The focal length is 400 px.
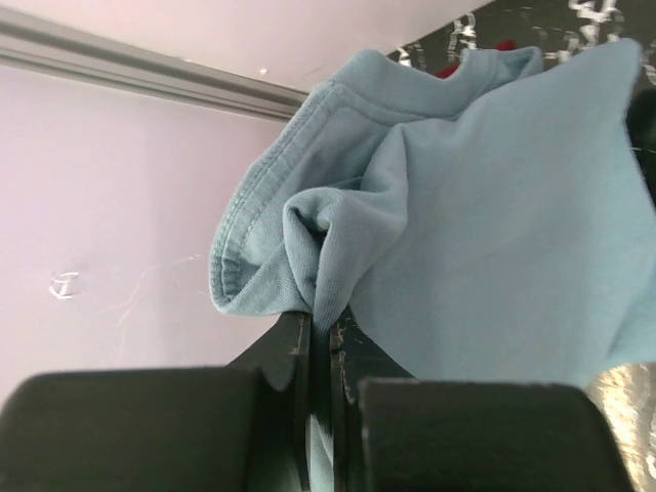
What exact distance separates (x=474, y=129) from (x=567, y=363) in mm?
150

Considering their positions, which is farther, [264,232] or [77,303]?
[77,303]

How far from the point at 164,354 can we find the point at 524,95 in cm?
35.4

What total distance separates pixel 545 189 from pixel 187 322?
12.94 inches

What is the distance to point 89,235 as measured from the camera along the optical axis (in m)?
0.335

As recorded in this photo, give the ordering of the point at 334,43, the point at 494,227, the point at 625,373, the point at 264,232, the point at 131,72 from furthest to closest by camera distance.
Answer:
the point at 334,43 > the point at 131,72 > the point at 625,373 > the point at 494,227 > the point at 264,232

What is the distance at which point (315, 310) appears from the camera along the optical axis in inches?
4.28

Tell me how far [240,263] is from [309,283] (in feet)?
0.088

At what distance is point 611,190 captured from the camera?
0.219 m

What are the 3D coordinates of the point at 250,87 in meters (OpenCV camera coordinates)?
(-0.087, -0.178, 0.437)

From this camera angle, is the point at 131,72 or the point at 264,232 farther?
the point at 131,72

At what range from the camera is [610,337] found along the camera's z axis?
23.4 centimetres

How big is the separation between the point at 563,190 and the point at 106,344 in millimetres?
359

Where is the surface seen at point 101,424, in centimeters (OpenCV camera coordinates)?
(-1.9, 1.4, 3.3)

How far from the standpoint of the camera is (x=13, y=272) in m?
0.297

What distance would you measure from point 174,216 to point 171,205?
0.011 m

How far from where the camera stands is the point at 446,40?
36.6 cm

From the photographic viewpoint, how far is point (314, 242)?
117mm

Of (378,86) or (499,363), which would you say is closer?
(378,86)

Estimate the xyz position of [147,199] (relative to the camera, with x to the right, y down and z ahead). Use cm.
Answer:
(-17.0, -4.7, 37.0)

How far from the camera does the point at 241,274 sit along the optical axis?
0.416ft

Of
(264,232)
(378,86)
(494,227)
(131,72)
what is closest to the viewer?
(264,232)

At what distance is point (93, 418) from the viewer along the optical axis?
0.033 m
